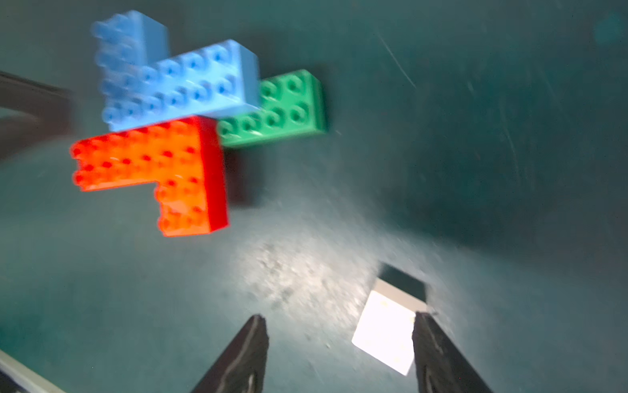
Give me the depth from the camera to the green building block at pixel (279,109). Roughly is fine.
Approx. 16 centimetres
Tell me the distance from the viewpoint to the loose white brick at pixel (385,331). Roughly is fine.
Approx. 15 centimetres
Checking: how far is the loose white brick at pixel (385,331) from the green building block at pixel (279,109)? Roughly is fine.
Approx. 13 centimetres
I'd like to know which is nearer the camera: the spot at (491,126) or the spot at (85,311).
The spot at (491,126)
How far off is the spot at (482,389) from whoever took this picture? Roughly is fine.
Approx. 6 centimetres
